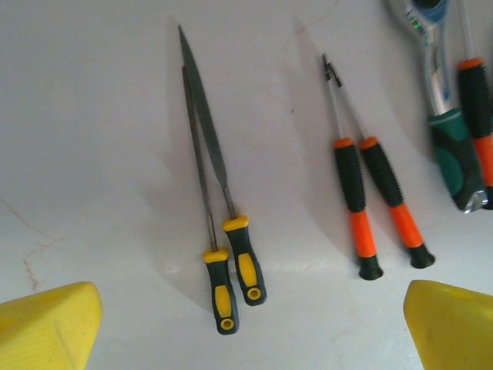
Q1. Which direction word would guide someone correctly about where the twin screwdriver at (x=375, y=158) is relative to the orange-collared screwdriver at (x=471, y=73), left or right?
A) right B) left
A1. B) left

Q2. Packing a shelf left to right in the order shown in the photo, does the orange-collared screwdriver at (x=471, y=73) go in after or before the twin screwdriver at (x=375, y=158)?
A) before B) after
A2. B) after

